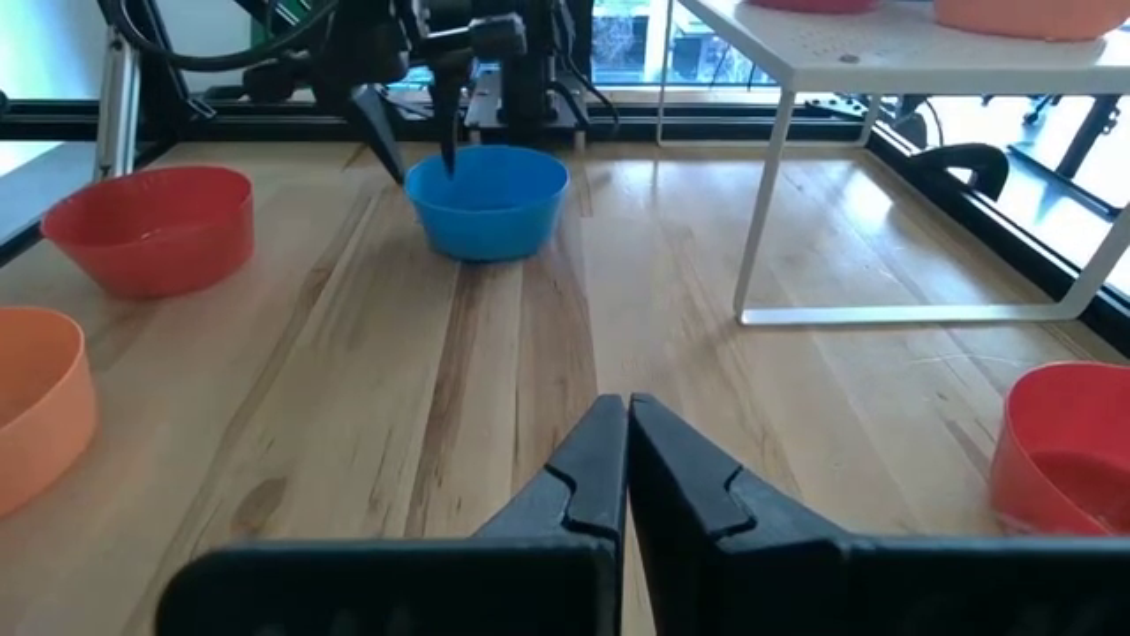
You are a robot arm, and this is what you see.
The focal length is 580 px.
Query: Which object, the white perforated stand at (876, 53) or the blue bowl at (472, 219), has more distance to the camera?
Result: The blue bowl is more distant.
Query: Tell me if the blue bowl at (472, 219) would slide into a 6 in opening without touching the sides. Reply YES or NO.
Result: YES
